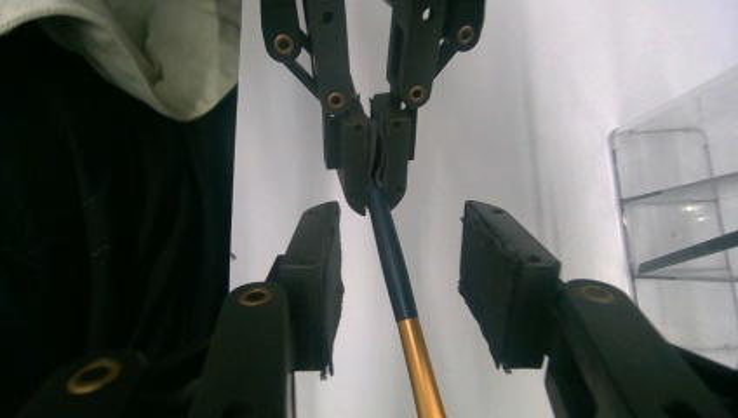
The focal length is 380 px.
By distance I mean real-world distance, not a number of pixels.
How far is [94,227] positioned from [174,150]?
0.240ft

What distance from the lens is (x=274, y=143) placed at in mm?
210

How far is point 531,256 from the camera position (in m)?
0.072

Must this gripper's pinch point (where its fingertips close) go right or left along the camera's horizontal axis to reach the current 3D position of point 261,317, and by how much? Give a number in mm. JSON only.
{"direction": "left", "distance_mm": 27}

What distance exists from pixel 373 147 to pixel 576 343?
3.44 inches

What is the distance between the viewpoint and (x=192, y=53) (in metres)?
0.299

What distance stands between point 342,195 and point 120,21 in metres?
0.231

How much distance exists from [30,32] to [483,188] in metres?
0.275

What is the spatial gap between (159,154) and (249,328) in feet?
0.780

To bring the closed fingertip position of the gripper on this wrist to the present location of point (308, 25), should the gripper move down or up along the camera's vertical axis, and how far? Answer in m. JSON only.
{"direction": "up", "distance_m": 0.056}

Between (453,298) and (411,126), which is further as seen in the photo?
(453,298)

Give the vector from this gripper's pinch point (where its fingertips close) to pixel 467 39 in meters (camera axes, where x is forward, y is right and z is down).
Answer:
(0.002, 0.021, -0.058)

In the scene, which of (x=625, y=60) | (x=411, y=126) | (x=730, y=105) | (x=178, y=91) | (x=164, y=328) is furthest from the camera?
(x=178, y=91)

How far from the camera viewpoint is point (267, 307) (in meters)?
0.066

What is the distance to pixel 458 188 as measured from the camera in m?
0.212

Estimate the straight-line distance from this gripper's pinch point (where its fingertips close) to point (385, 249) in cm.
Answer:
1.9

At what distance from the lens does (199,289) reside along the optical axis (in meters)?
0.264

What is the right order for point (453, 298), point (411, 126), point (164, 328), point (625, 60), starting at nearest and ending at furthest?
point (411, 126) → point (453, 298) → point (625, 60) → point (164, 328)

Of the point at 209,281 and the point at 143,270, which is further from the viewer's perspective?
the point at 209,281

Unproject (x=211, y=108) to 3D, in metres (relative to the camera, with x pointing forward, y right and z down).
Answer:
(0.294, -0.122, -0.078)

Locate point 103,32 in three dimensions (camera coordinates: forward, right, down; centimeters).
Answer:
(21.2, -14.9, -10.0)

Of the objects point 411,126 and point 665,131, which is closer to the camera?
point 411,126

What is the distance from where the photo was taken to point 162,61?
29.2 centimetres

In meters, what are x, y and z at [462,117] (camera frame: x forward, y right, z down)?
(0.218, 0.054, -0.053)

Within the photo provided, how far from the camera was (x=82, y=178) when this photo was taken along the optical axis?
217mm

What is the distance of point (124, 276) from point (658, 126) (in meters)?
0.331

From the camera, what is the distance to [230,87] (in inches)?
11.96
